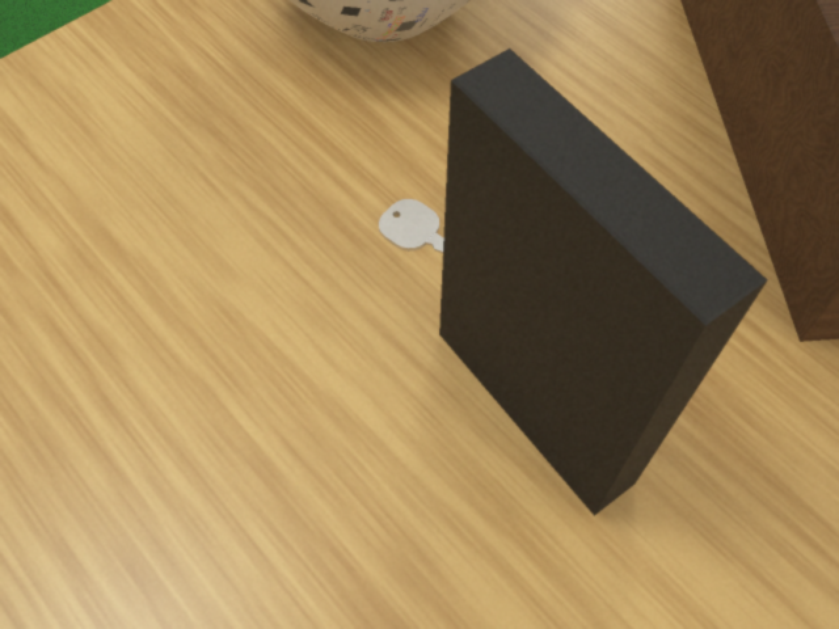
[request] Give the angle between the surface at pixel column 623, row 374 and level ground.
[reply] approximately 90°
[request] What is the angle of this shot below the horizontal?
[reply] approximately 60°
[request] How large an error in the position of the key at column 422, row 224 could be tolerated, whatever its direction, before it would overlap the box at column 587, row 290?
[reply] approximately 0.8 inches
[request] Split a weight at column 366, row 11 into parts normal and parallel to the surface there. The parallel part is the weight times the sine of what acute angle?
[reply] approximately 65°
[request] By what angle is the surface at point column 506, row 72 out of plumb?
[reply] approximately 90°
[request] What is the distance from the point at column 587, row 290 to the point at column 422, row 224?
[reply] approximately 7.0 inches
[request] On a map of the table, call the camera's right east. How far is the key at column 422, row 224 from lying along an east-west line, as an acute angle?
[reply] approximately 40°
